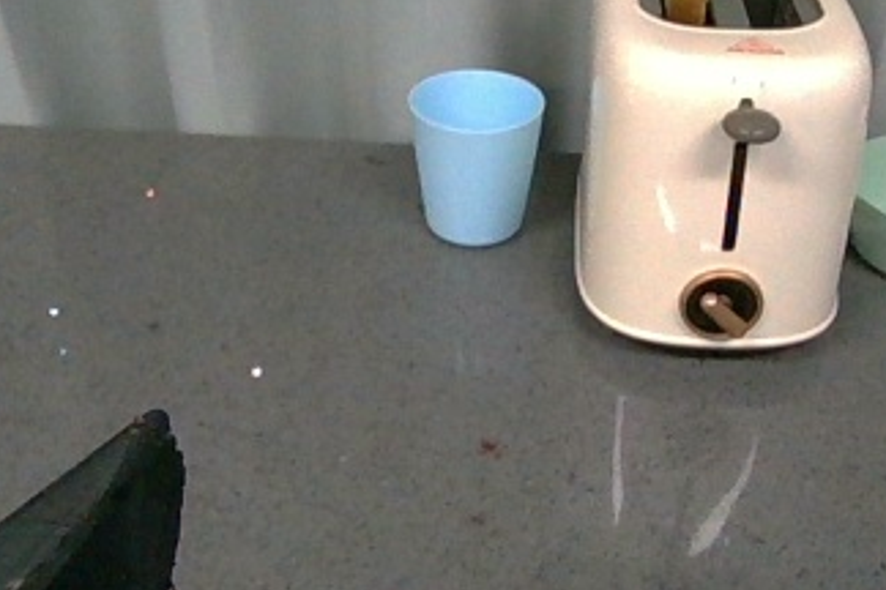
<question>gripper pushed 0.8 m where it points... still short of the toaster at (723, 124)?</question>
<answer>no</answer>
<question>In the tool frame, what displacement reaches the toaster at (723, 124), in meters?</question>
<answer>right: 0.075 m, then down: 0.128 m, then forward: 0.350 m</answer>
